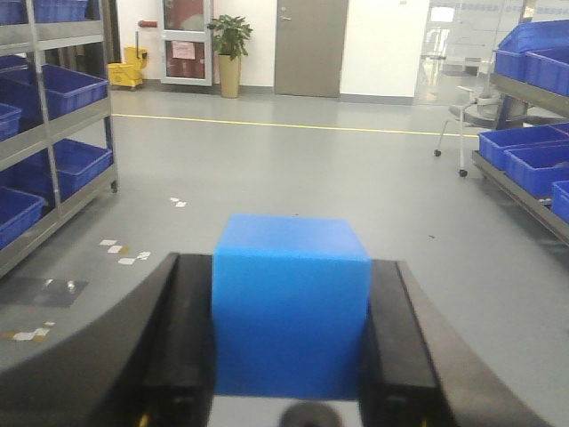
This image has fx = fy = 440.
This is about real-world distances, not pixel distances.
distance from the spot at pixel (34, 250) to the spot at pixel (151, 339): 216 centimeters
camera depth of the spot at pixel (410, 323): 9 centimeters
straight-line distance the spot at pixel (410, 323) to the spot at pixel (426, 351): 1 centimeter
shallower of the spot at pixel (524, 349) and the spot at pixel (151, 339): the spot at pixel (151, 339)
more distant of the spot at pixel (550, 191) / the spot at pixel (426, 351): the spot at pixel (550, 191)
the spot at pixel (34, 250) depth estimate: 196 centimeters
